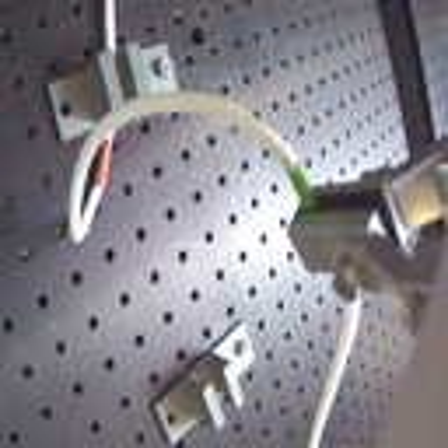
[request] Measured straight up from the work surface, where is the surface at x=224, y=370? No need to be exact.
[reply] 0.03 meters
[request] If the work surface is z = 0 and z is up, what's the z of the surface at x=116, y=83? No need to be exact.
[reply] 0.03 meters
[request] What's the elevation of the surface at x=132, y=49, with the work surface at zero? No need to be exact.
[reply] 0.03 meters
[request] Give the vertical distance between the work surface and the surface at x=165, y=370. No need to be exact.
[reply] 0.00 meters
